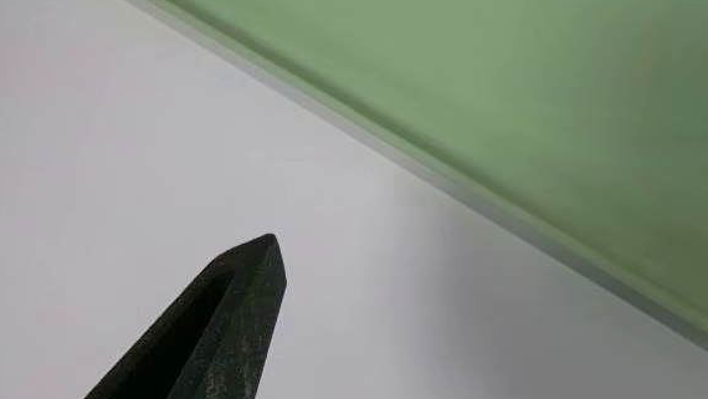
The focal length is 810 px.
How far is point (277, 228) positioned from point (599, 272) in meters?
0.10

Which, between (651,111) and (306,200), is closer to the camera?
(651,111)

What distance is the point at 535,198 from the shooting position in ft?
0.72

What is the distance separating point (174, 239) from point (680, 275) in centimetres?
15.9

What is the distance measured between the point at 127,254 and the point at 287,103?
0.07m

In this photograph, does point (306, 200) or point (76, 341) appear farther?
point (76, 341)

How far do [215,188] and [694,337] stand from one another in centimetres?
15.6

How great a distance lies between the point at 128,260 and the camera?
28.0 centimetres

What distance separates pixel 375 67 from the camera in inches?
9.96

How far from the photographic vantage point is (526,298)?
214 millimetres

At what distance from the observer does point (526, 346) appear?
211 millimetres

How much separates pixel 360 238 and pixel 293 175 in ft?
0.10

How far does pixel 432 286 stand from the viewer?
0.748ft

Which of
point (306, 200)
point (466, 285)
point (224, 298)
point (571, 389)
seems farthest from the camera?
point (306, 200)

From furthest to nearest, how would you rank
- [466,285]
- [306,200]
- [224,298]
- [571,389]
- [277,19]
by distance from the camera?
[277,19]
[306,200]
[466,285]
[571,389]
[224,298]

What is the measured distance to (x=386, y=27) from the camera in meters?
0.26

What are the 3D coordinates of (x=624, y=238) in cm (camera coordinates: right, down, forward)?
(7.1, 1.0, 20.4)

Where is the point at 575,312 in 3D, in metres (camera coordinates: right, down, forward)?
(0.059, 0.030, 0.207)

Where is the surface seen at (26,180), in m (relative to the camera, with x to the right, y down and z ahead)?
(-0.110, -0.005, 0.309)

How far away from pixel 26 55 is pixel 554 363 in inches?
8.81

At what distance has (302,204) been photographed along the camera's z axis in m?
0.26

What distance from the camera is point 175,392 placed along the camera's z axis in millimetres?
90

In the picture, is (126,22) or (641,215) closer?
(641,215)
